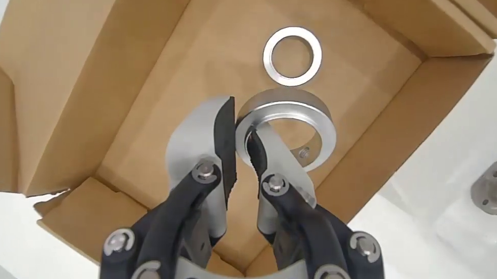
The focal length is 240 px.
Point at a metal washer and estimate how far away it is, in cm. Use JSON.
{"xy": [300, 32], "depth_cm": 20.3}
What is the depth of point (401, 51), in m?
0.207
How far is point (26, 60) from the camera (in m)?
0.294
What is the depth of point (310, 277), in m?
0.061
